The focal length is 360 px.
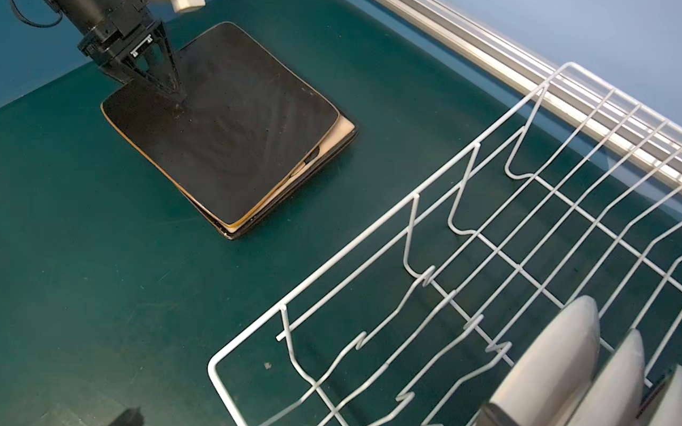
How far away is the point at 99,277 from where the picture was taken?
356 mm

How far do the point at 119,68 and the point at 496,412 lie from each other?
40.0cm

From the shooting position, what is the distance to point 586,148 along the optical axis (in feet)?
1.516

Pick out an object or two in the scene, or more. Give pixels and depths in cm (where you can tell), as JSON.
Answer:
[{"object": "dish rack", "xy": [412, 198]}, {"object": "round plates", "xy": [616, 397], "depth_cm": 17.9}]

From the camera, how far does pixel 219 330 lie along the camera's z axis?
34.5 centimetres

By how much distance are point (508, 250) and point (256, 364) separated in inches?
11.41

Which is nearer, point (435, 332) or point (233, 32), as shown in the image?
point (435, 332)

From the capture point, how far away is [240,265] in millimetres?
381

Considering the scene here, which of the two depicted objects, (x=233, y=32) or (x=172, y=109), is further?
(x=233, y=32)

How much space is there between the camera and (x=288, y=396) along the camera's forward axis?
1.065 ft

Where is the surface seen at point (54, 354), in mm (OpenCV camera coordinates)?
(-281, 129, 317)

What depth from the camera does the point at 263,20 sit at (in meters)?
0.580

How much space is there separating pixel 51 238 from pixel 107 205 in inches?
2.63

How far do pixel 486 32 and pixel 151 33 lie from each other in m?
0.394

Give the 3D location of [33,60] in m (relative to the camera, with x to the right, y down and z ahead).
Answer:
(-0.470, -0.217, 0.495)

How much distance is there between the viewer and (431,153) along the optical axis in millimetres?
476

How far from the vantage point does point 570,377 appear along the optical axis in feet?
0.583

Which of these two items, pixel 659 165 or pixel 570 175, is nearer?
pixel 659 165
